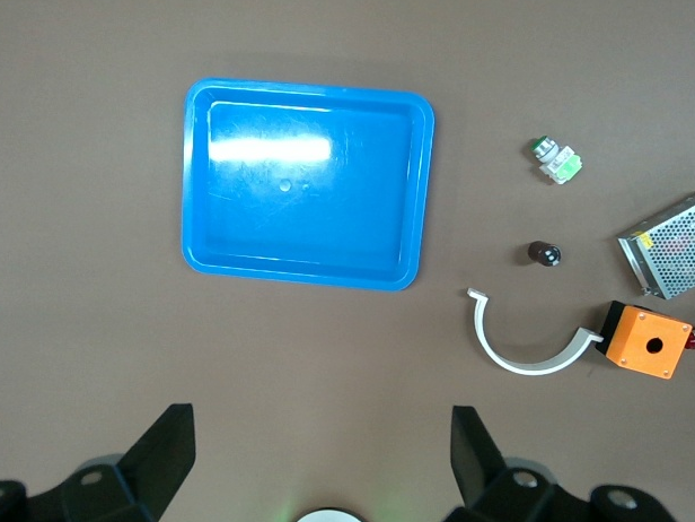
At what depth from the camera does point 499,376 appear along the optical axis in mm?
645

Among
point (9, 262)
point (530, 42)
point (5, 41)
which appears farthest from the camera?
point (9, 262)

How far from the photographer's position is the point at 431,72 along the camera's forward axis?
1.919ft

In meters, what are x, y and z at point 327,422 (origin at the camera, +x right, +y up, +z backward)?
(-0.031, -0.249, -0.673)

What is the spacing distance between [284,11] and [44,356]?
631 millimetres

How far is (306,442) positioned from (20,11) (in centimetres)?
73.7

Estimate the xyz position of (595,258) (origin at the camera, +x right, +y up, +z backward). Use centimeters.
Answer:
(34.9, 0.4, -61.1)

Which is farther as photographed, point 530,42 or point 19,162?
point 19,162

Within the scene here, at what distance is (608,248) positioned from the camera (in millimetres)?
607

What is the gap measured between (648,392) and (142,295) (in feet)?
2.517

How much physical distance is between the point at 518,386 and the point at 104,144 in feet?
2.298

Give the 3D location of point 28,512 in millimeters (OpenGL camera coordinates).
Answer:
(-73, -57, -99)

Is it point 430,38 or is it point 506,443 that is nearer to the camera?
point 430,38

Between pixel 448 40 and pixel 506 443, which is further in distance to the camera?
pixel 506 443

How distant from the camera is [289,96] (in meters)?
0.582

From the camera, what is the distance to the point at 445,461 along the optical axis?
2.204 ft

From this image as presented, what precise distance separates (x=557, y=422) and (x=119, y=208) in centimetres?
72.6

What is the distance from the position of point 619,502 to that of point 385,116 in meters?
0.561

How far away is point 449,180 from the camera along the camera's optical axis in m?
0.606

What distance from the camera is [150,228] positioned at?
0.642 meters

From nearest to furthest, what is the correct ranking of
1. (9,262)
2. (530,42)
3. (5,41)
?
(530,42) < (5,41) < (9,262)

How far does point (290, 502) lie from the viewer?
0.699 m

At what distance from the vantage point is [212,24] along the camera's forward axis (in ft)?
1.942
